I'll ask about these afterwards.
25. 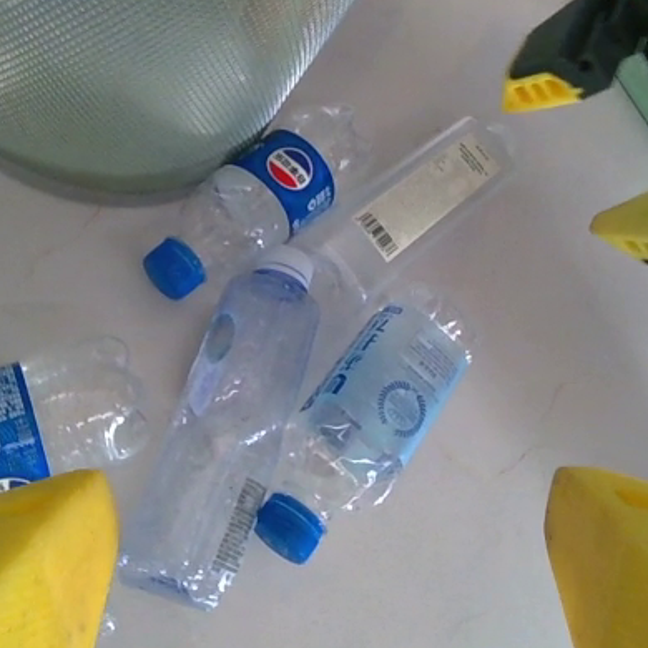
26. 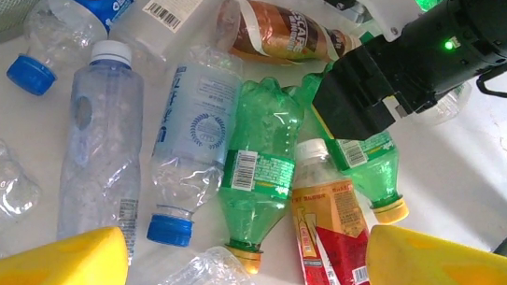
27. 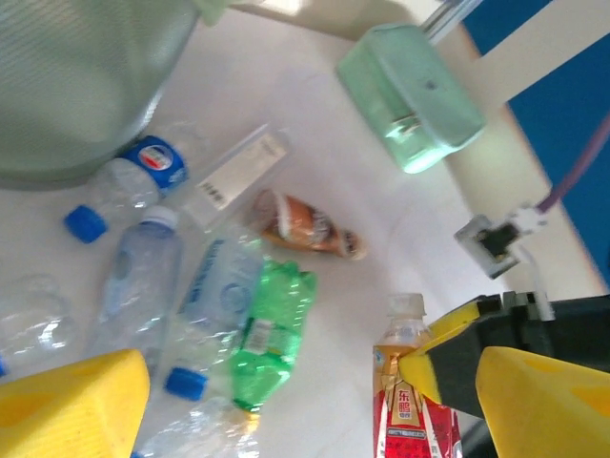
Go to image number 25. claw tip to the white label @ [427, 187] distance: 32.4 cm
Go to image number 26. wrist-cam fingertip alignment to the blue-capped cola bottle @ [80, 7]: left: 12.8 cm and up: 2.0 cm
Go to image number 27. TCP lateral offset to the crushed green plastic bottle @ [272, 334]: left: 3.3 cm
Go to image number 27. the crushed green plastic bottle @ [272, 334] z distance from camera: 34.0 cm
